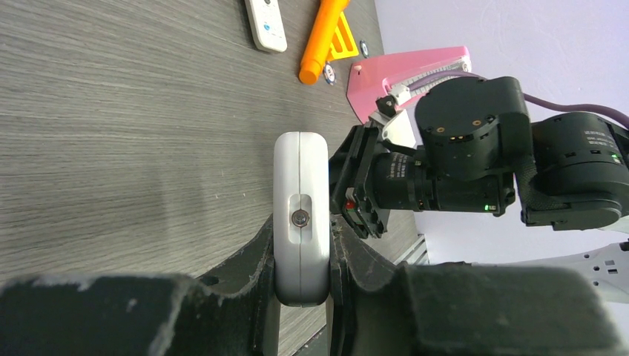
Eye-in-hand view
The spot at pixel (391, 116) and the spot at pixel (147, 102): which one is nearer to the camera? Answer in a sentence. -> The closer one is the spot at pixel (147, 102).
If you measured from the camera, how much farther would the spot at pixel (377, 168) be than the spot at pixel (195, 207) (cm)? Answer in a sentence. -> The spot at pixel (377, 168) sits 4.4 centimetres further back.
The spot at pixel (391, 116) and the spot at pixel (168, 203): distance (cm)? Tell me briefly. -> Straight line: 25.1 centimetres.
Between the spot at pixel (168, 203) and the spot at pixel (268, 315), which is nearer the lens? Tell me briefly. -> Looks like the spot at pixel (268, 315).
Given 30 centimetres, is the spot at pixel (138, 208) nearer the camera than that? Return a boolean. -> true
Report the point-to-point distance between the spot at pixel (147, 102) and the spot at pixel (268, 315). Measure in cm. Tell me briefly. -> Close to 20.9 centimetres.
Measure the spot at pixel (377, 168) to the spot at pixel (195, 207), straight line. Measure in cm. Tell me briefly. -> Around 16.6 centimetres.
